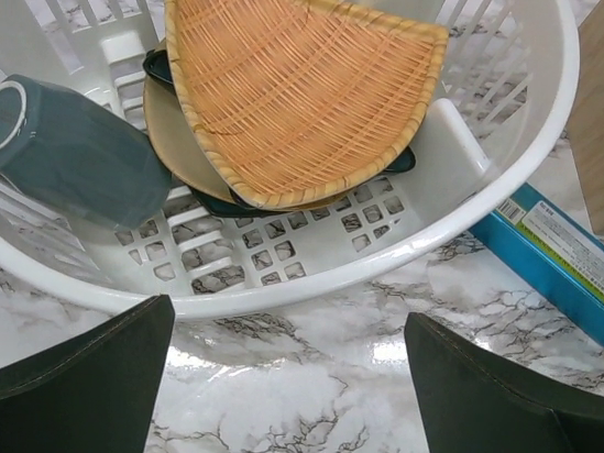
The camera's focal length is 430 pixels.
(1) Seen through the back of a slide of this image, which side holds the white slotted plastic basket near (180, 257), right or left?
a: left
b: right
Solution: b
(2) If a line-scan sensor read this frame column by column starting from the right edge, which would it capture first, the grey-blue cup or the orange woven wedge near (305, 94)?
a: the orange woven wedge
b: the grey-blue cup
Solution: a
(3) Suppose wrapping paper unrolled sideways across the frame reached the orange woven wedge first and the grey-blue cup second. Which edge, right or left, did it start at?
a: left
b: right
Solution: b
